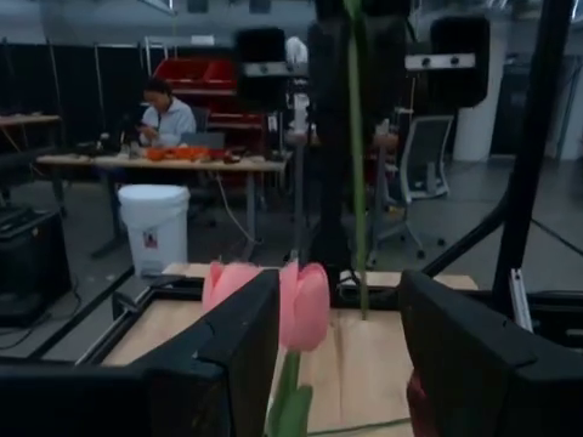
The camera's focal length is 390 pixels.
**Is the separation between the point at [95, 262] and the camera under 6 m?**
yes

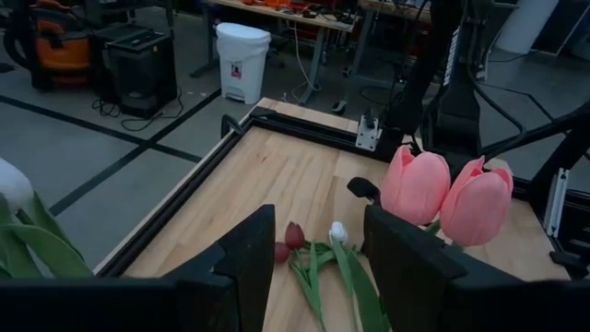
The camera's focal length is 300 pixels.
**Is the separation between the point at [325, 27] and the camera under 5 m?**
yes

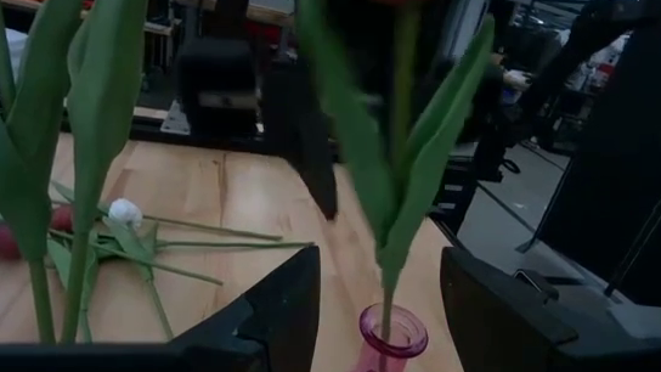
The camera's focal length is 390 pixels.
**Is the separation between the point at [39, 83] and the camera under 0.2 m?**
yes

